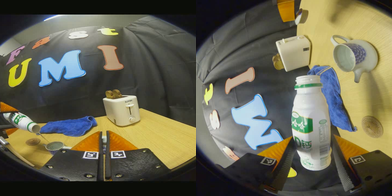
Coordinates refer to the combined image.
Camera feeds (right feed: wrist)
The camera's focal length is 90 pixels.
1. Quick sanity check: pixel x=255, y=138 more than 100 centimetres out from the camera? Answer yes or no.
no
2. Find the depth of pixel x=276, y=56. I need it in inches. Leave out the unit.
19.0
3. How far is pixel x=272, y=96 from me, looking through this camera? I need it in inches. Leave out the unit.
23.0
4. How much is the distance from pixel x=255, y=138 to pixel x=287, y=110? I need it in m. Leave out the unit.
0.357
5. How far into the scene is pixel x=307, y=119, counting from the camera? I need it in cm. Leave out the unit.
8.7
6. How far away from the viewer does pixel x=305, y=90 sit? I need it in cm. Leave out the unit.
9.5
